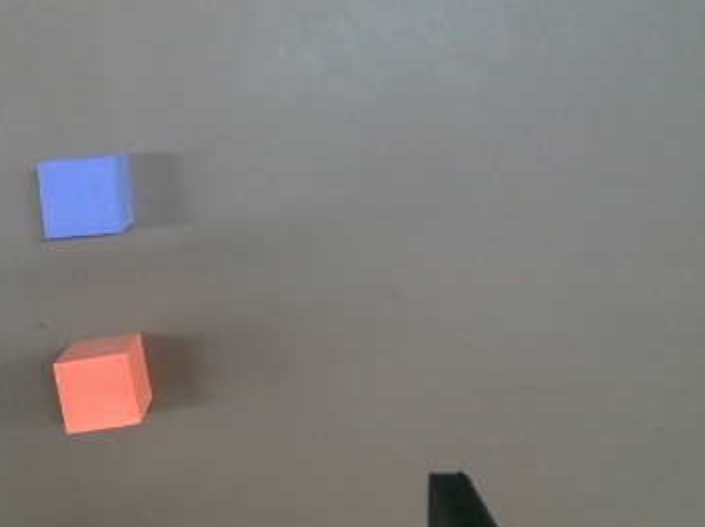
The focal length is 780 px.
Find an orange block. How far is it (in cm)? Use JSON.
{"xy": [102, 378], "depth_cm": 62.2}
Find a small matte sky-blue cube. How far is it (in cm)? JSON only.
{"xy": [84, 192], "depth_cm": 60.3}
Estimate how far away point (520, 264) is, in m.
0.660
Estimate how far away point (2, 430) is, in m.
0.699
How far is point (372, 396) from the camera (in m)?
0.681
